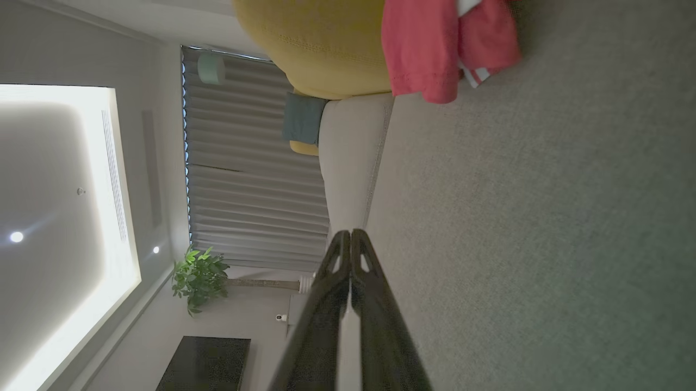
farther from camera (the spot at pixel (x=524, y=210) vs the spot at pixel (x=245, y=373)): The spot at pixel (x=245, y=373)
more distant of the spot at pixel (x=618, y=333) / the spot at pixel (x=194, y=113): The spot at pixel (x=194, y=113)
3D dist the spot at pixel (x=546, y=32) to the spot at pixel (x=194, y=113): 4046 mm
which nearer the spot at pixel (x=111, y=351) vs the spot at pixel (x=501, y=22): The spot at pixel (x=501, y=22)
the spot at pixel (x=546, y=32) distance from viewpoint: 136 mm
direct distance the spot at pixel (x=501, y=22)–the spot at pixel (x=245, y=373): 3146 mm
